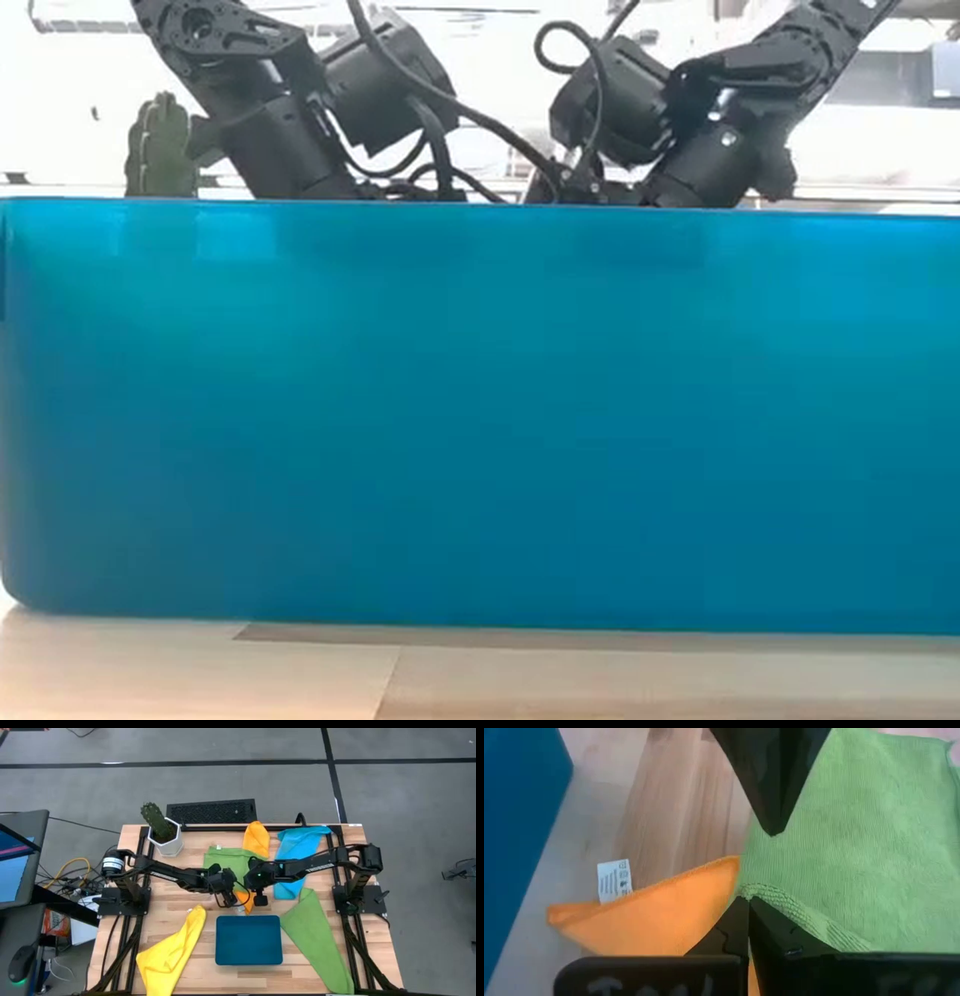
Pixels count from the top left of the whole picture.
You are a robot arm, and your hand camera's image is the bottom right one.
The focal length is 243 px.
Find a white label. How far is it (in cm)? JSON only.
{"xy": [615, 880], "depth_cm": 15.6}
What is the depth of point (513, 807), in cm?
12.6
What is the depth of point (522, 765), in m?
0.13
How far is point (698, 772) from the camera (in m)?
0.19
